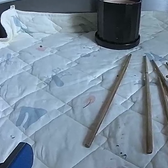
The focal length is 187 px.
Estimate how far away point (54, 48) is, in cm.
42.1
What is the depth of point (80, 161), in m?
0.209
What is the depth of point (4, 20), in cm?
41.1
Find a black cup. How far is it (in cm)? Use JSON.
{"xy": [118, 19], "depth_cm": 38.1}
